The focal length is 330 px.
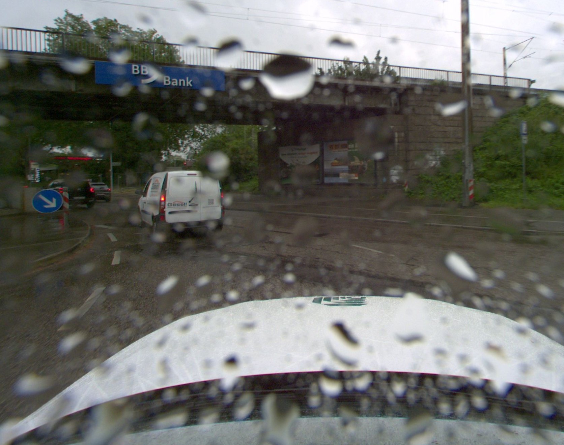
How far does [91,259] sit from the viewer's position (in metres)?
9.66

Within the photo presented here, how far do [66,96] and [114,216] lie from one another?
1221cm

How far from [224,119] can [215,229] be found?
1474 centimetres

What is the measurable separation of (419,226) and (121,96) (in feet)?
46.0

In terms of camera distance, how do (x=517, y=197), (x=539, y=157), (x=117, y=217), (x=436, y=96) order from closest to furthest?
(x=117, y=217) → (x=517, y=197) → (x=539, y=157) → (x=436, y=96)

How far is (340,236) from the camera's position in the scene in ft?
27.9

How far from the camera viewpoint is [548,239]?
702 cm

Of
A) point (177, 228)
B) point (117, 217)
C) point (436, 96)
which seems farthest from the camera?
point (436, 96)

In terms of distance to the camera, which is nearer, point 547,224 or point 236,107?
point 547,224

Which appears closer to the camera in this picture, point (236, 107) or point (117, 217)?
point (117, 217)

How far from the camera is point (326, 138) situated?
790 inches

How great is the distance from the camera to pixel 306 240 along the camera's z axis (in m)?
8.19

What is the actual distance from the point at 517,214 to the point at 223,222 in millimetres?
9810

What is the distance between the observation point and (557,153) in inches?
508

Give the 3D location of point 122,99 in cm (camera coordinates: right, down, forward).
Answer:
(-849, -666, 1858)

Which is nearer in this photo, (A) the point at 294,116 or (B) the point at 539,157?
(B) the point at 539,157

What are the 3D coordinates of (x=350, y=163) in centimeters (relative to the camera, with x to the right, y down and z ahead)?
(412, -346, 1888)

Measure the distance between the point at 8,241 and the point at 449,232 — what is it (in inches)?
428

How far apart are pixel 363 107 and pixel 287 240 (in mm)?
12252

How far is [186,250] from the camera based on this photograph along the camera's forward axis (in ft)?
28.6

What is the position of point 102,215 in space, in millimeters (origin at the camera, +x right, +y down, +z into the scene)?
(-4725, -255, 9790)

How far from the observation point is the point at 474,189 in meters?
12.8

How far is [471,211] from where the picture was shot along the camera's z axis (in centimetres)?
1218
